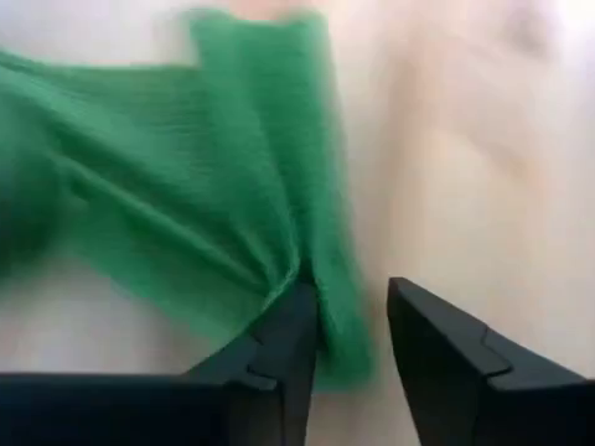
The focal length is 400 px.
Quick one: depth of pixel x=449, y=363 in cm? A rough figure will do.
7
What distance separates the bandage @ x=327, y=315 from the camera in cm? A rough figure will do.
11
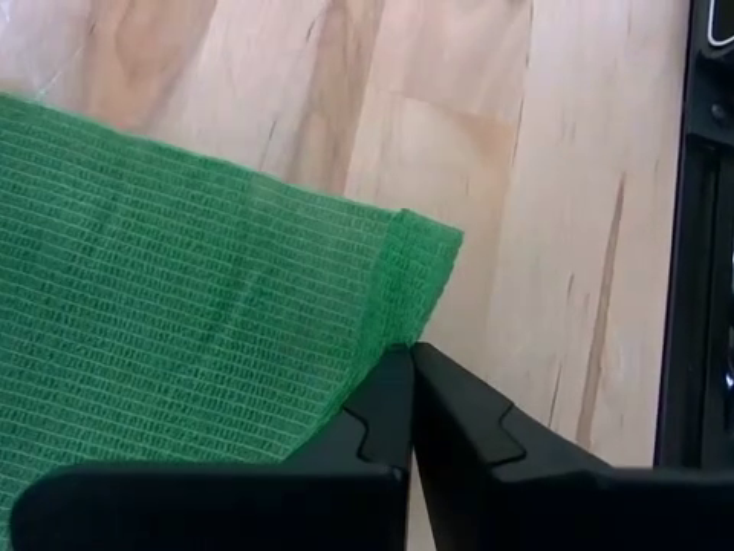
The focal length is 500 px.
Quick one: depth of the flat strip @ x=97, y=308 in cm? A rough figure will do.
11
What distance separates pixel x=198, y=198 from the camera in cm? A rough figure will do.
12
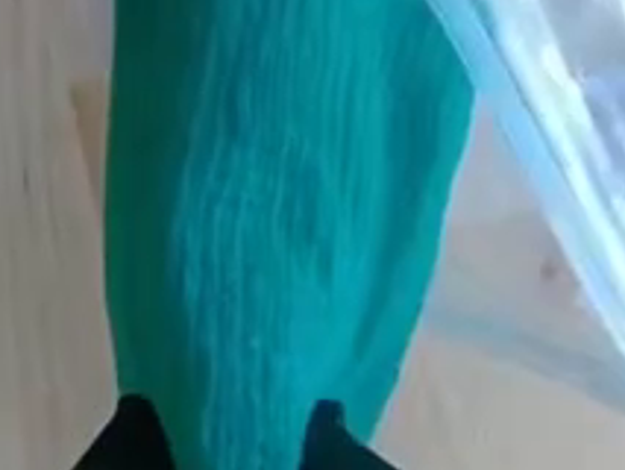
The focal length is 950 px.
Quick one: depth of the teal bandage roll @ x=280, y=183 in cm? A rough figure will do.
10
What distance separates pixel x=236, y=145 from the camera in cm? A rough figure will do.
10
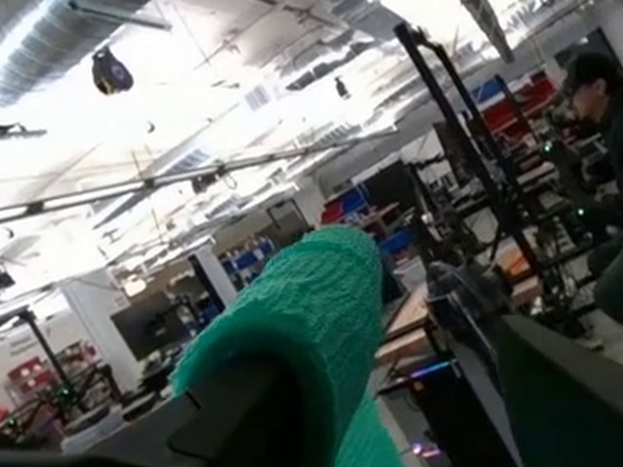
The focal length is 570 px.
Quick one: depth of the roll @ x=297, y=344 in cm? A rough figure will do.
8
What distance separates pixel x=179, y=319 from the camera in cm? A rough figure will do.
446
